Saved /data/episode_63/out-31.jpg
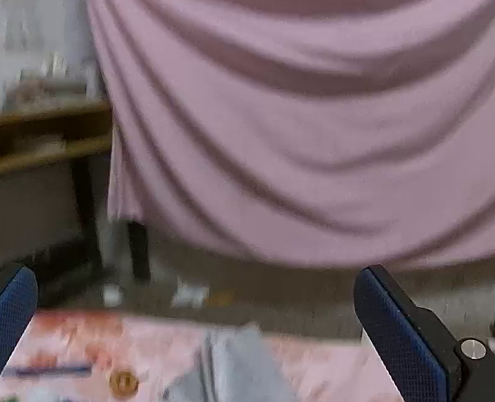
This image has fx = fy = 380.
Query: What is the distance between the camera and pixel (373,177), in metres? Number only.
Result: 0.944
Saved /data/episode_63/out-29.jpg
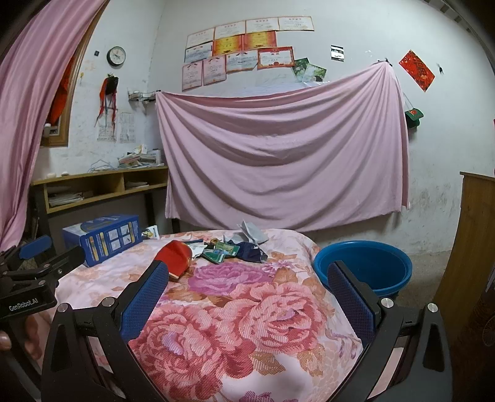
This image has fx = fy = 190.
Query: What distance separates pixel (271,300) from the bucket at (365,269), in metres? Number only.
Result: 0.419
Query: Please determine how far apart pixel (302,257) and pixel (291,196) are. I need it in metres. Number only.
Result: 0.874
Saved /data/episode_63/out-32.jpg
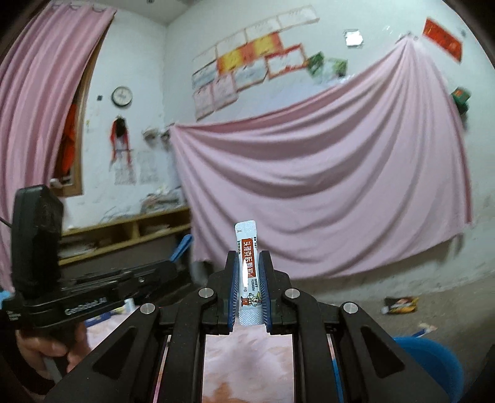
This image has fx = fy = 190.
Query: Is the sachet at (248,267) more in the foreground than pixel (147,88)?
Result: yes
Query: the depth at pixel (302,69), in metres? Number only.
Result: 0.881
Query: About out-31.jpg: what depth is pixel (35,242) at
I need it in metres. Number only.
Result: 1.324
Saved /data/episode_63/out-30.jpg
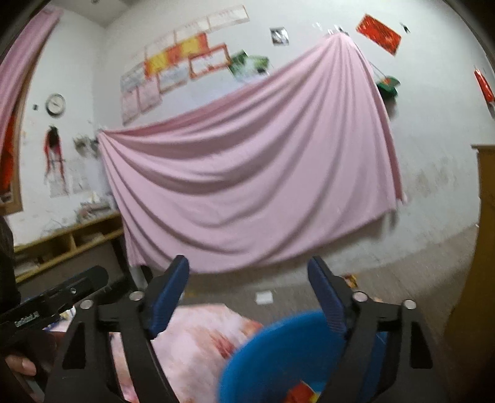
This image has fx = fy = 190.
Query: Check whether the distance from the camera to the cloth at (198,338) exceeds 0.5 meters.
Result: no
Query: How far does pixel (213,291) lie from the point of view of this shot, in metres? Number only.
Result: 1.236
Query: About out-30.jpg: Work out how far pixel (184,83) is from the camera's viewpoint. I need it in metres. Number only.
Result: 1.006
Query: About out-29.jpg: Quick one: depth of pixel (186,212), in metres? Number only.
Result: 1.381
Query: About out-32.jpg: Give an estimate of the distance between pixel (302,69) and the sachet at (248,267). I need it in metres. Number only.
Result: 1.191
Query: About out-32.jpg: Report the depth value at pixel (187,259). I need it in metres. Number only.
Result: 1.597
